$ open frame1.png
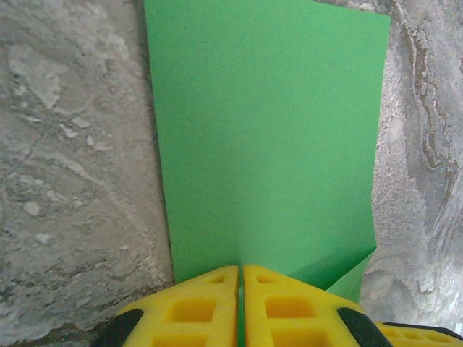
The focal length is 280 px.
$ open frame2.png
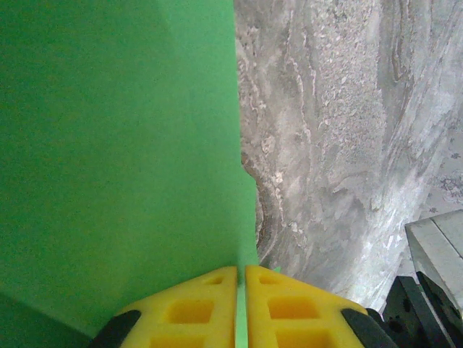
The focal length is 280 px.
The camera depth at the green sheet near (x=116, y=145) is 53 mm.
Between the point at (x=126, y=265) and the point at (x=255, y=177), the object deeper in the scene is the point at (x=255, y=177).
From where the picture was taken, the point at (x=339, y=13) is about 93 mm away.
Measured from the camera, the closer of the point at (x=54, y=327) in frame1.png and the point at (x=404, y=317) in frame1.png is the point at (x=54, y=327) in frame1.png.
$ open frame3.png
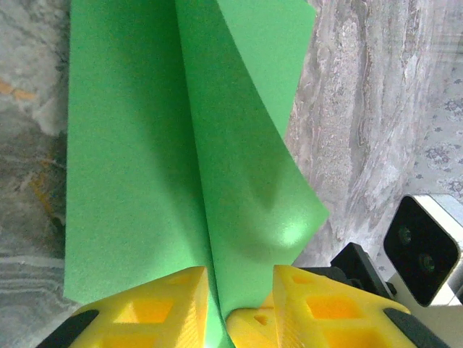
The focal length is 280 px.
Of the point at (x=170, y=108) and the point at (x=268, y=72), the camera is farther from the point at (x=268, y=72).
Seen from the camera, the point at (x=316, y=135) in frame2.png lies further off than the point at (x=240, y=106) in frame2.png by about 36 mm.
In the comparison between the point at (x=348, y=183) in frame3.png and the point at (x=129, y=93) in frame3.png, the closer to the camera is the point at (x=129, y=93) in frame3.png.
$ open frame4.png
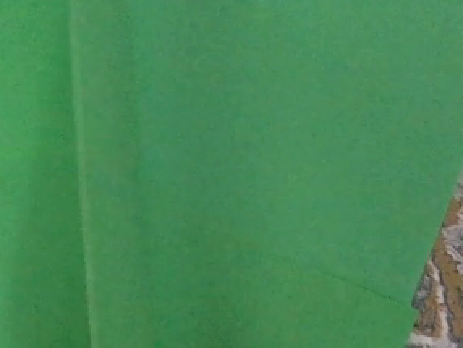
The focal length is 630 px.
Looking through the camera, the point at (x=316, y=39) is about 116 mm away.
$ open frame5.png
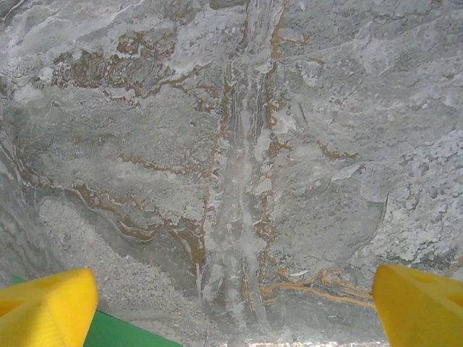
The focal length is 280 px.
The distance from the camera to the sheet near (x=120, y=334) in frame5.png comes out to 208 mm.
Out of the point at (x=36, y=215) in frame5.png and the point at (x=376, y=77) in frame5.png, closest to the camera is the point at (x=376, y=77) in frame5.png.
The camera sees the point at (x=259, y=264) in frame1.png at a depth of 98 mm.
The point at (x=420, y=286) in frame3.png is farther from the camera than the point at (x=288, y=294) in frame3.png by 67 mm.
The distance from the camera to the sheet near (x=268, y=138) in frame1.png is 87 mm.
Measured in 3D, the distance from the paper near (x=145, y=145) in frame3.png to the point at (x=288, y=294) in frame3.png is 56 mm.
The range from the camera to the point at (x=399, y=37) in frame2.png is 141 mm.
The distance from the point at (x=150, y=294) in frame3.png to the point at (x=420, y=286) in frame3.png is 131 mm.
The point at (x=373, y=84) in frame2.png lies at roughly 136 mm from the camera.
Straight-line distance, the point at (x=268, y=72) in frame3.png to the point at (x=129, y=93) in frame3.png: 64 mm.
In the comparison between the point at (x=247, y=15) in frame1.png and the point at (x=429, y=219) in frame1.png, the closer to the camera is the point at (x=247, y=15) in frame1.png.
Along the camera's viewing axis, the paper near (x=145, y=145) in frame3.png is 82 mm out.
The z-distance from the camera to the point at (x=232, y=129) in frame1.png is 79 mm.
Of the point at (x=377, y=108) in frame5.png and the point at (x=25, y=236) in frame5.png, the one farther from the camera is the point at (x=25, y=236) in frame5.png.
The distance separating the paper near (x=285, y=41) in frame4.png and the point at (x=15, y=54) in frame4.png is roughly 49 mm.
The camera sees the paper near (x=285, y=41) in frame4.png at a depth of 115 mm.
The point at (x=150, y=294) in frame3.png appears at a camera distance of 71 mm.
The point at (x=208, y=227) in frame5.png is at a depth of 171 mm.
